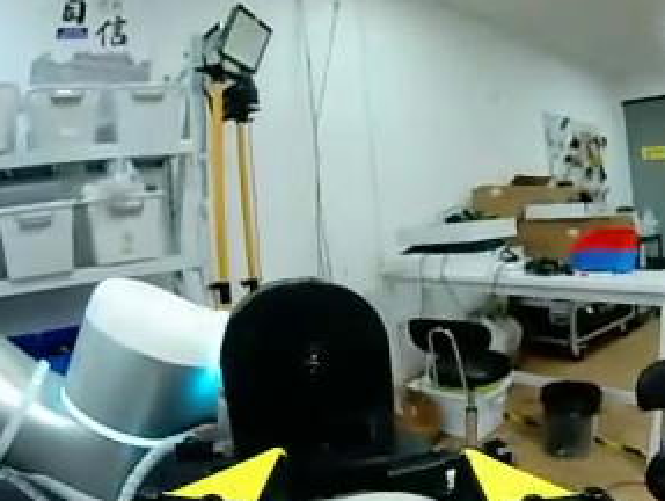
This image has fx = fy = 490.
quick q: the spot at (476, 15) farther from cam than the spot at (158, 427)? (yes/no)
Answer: yes
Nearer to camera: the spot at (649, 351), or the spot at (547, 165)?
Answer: spot at (649, 351)
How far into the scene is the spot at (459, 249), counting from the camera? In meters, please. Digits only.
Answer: 2.18
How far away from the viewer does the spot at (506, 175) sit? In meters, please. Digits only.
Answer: 3.35
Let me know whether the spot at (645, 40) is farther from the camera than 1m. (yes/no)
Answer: yes
